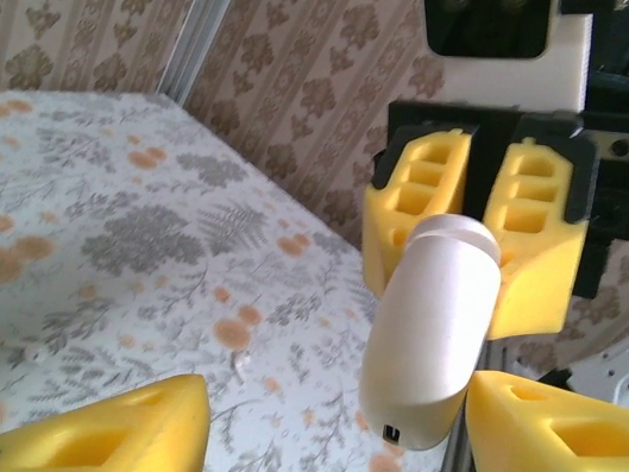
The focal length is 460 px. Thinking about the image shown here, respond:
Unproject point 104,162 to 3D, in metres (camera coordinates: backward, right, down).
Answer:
(-0.599, -0.270, -0.095)

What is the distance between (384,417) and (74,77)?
0.78m

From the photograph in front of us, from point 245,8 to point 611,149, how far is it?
0.78 metres

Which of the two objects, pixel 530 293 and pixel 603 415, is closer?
pixel 603 415

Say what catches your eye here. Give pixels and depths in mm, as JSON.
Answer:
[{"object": "case", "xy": [432, 331], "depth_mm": 83}]

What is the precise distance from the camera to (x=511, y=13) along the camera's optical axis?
0.14 metres

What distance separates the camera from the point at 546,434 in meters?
0.07

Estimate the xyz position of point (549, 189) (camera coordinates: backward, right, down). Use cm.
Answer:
(-12.9, 6.7, -1.3)

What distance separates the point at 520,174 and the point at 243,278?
0.45 metres

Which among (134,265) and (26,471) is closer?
(26,471)

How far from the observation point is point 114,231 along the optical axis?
51.0cm

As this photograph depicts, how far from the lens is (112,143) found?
64.4 cm

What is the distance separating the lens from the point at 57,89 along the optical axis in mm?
700

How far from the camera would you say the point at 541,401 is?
7.6 centimetres

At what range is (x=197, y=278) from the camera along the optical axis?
52.0cm

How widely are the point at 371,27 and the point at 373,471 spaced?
62.8 cm

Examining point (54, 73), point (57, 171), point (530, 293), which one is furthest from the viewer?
point (54, 73)

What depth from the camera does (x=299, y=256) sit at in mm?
671
